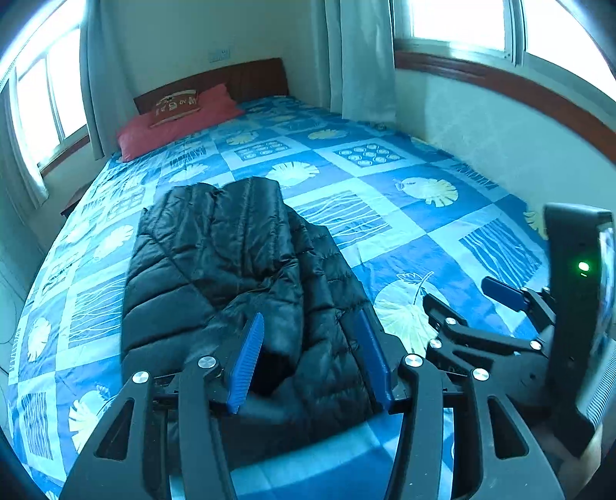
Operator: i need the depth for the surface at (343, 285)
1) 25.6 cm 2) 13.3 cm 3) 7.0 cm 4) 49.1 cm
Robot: 1) 25.6 cm
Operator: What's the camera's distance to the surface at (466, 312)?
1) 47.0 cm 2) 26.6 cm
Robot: 2) 26.6 cm
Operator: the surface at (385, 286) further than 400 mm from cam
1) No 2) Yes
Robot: 1) No
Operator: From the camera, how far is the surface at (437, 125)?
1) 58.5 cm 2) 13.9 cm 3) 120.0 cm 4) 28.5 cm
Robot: 1) 58.5 cm
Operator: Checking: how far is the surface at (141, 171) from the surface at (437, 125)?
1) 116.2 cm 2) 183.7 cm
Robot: 1) 116.2 cm
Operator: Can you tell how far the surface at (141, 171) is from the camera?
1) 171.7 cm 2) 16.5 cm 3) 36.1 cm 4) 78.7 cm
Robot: 4) 78.7 cm
